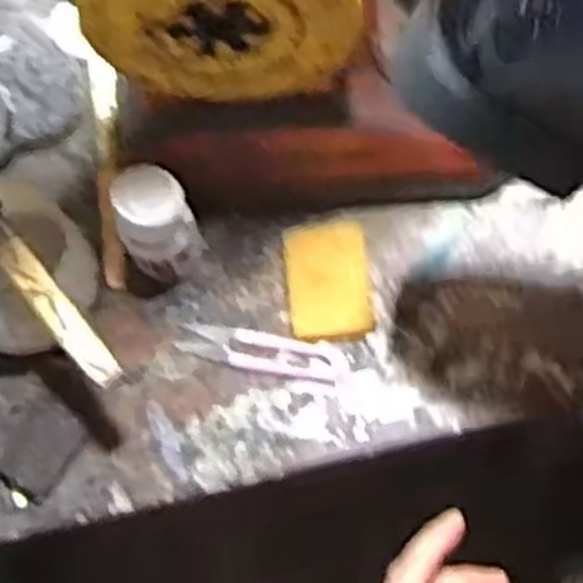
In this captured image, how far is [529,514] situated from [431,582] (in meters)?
0.519

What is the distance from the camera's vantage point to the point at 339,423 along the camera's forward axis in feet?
1.796

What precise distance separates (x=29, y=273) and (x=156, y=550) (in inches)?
19.01

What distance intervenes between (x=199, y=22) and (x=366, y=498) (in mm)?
630

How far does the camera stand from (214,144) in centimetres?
54.6

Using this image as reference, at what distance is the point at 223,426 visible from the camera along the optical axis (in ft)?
1.808

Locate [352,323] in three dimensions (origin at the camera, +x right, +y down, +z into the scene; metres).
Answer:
(0.037, 0.019, 0.559)

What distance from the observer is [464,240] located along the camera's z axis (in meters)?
0.574

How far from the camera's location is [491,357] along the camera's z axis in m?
0.556

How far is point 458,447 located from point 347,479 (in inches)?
4.66

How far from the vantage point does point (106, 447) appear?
1.794 feet

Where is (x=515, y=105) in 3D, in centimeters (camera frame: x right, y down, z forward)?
(8.6, -7.1, 35.3)

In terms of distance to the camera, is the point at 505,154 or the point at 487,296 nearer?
the point at 505,154

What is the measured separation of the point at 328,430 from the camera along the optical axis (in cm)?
54.7

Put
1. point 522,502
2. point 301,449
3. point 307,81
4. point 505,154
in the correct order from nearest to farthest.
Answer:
point 505,154, point 307,81, point 301,449, point 522,502

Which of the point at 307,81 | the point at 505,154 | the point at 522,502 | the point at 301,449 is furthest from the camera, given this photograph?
the point at 522,502

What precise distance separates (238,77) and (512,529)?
59.5 centimetres

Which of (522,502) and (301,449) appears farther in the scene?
(522,502)

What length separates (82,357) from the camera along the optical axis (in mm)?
488

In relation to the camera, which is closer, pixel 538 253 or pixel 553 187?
pixel 553 187

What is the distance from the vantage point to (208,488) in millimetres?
540

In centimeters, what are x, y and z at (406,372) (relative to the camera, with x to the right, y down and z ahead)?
(6.9, 4.8, 55.4)

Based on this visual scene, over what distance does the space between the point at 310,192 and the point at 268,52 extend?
0.406 feet
